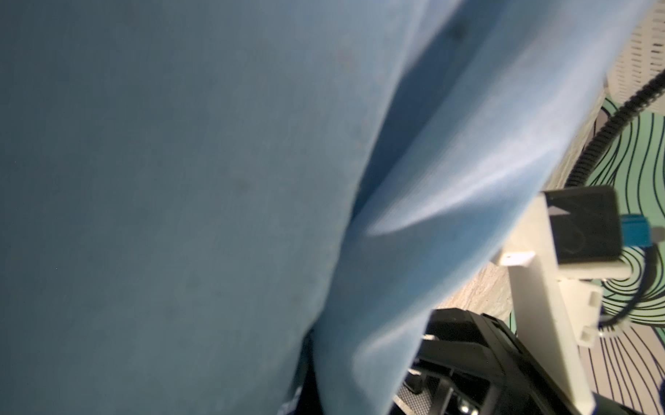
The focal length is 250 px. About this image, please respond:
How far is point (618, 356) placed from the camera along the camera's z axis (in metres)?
0.396

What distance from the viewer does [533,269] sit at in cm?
10.3

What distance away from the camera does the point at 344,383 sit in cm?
7.1

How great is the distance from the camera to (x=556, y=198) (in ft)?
0.328

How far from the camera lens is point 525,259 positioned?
0.102 m

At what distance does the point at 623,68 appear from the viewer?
26.7cm

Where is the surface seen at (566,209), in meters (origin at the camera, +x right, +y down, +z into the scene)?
(0.096, 0.001, 0.100)

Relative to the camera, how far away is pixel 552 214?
9.9 centimetres

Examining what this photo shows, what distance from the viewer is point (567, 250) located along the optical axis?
97mm

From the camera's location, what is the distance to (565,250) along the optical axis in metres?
0.097
